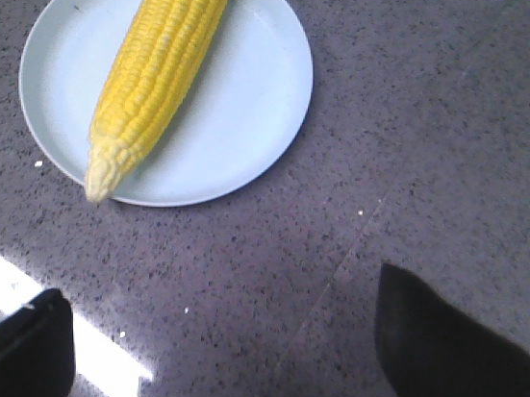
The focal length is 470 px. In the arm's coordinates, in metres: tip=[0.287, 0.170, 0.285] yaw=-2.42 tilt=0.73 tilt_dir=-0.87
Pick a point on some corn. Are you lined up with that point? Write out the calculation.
Corn: pixel (167, 41)
Where the gripper would land if lowered vertically: (227, 352)
Offset right in the image: about -0.031 m
Offset up in the image: about 0.171 m
Image right, in the arm's axes = (cos(yaw), sin(yaw)) = (cos(-2.42), sin(-2.42)) = (-0.751, -0.661)
Image up, in the arm's axes = (-sin(yaw), cos(yaw)) = (0.661, -0.751)
Move = offset right * image right + offset up * image up = -0.031 * (-0.751, -0.661) + 0.171 * (0.661, -0.751) = (0.136, -0.108) m
Target = tip + move = (0.287, 0.170) + (0.136, -0.108) = (0.423, 0.062) m
Distance to move = sqrt(0.136^2 + (-0.108)^2) = 0.174 m
Lined up (within 0.02 m)? 0.174 >= 0.02, so no
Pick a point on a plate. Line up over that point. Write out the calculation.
Plate: pixel (239, 116)
Where the gripper would land if lowered vertically: (227, 352)
Offset right in the image: about 0.012 m
Offset up in the image: about 0.148 m
Image right, in the arm's axes = (cos(yaw), sin(yaw)) = (cos(-2.42), sin(-2.42)) = (-0.751, -0.661)
Image up, in the arm's axes = (-sin(yaw), cos(yaw)) = (0.661, -0.751)
Move = offset right * image right + offset up * image up = 0.012 * (-0.751, -0.661) + 0.148 * (0.661, -0.751) = (0.089, -0.119) m
Target = tip + move = (0.287, 0.170) + (0.089, -0.119) = (0.376, 0.051) m
Distance to move = sqrt(0.089^2 + (-0.119)^2) = 0.149 m
Lined up before the move (within 0.02 m)? 0.149 >= 0.02, so no
